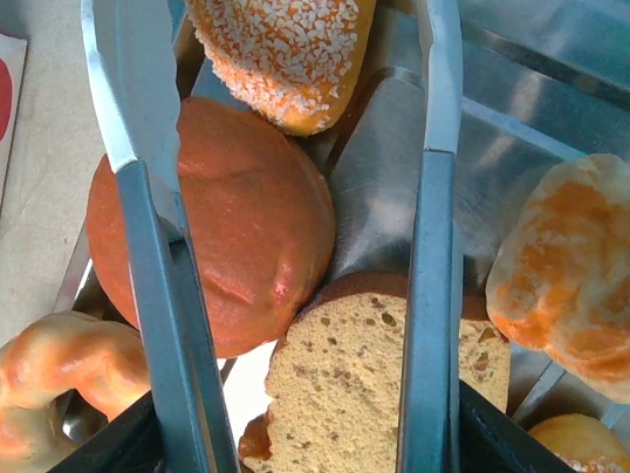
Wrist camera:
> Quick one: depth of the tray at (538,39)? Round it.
15 cm.
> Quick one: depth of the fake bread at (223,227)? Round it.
14 cm.
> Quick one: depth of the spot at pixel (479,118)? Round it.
16 cm.
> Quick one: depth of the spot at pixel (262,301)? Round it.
15 cm.
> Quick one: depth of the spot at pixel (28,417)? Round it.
20 cm.
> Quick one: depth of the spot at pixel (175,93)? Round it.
12 cm.
